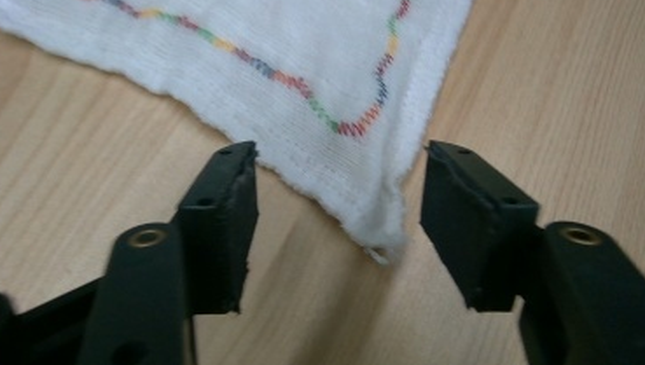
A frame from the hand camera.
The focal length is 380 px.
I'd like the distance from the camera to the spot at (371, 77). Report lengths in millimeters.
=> 151
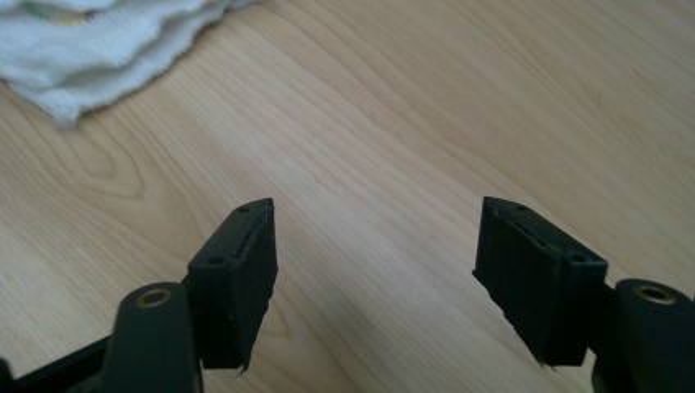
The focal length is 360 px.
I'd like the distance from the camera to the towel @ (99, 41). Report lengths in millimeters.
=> 147
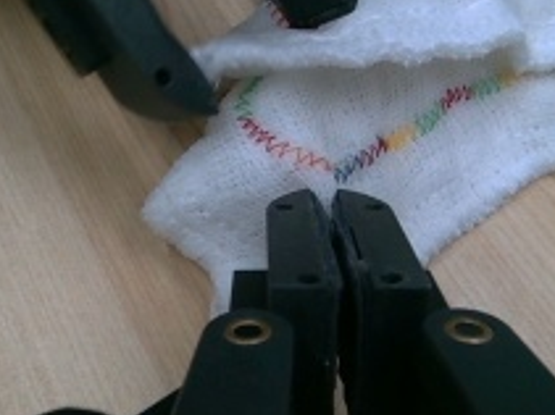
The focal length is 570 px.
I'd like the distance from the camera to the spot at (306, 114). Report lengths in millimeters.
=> 104
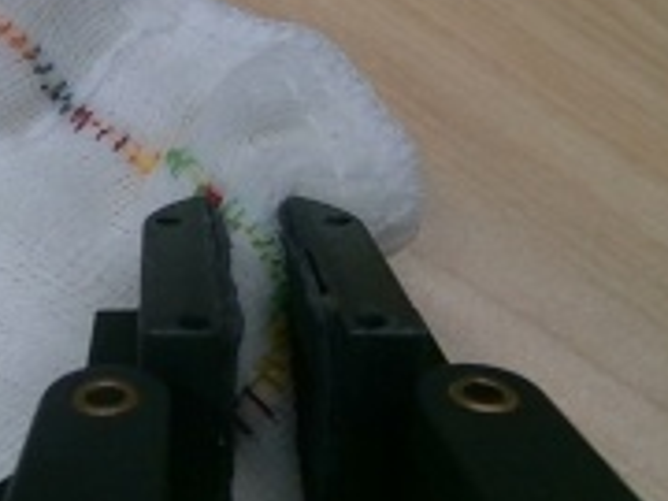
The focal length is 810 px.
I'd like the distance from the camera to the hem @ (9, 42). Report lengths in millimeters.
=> 92
